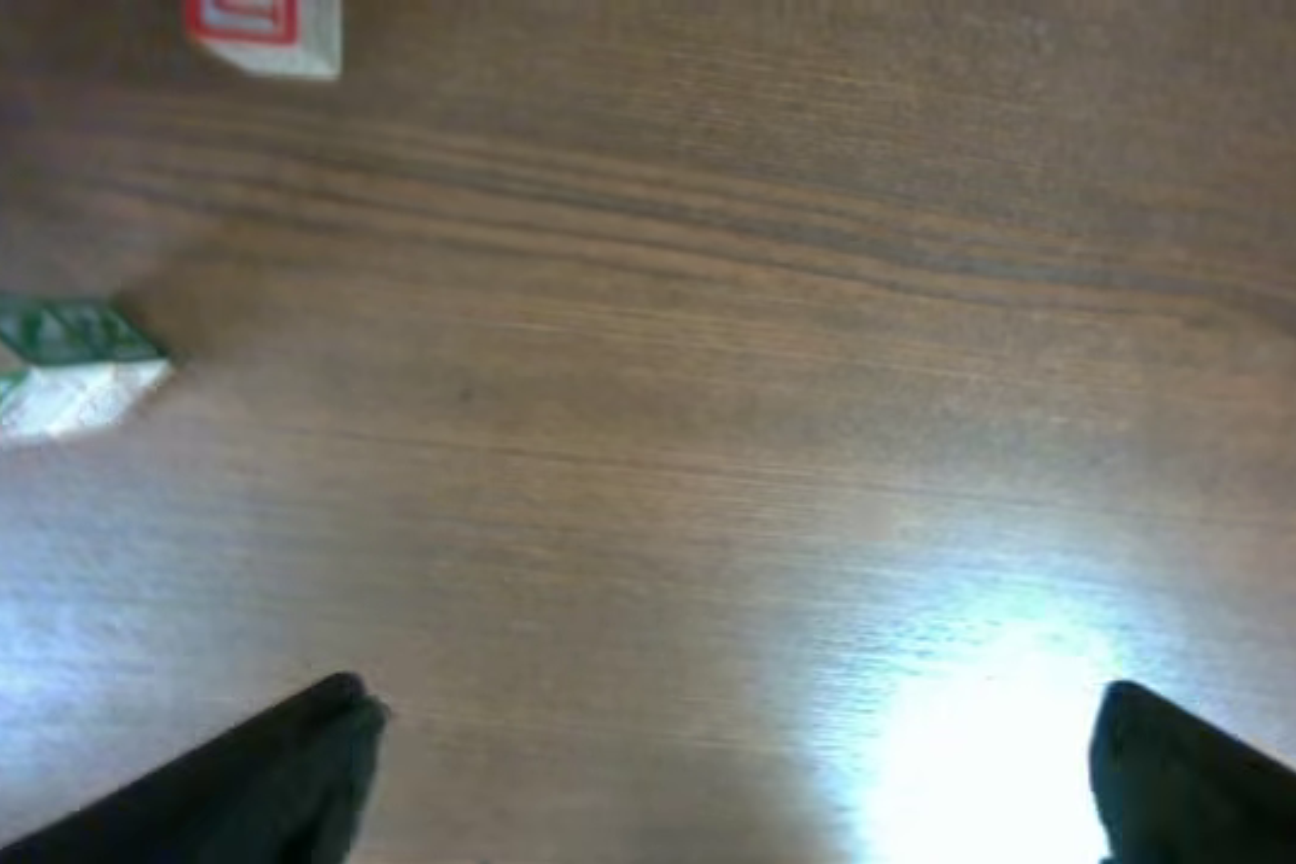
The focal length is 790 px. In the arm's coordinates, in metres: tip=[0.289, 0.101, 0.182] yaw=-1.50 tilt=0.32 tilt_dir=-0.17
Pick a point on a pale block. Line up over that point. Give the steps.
Pale block: pixel (49, 387)
Spot straight below the gripper: (689, 465)
Error right in the image: about -0.182 m
Error up in the image: about 0.031 m
Image right, in the arm's axes = (cos(yaw), sin(yaw)) = (cos(-1.50), sin(-1.50)) = (0.071, -0.997)
Image up, in the arm's axes = (-sin(yaw), cos(yaw)) = (0.997, 0.071)
Move = error right * image right + error up * image up = -0.182 * (0.071, -0.997) + 0.031 * (0.997, 0.071) = (0.018, 0.184) m
Goal = tip + move = (0.289, 0.101) + (0.018, 0.184) = (0.307, 0.285) m
Length of the move = sqrt(0.018^2 + 0.184^2) = 0.185 m
Lined up before the move (within 0.02 m)? 0.185 >= 0.02, so no
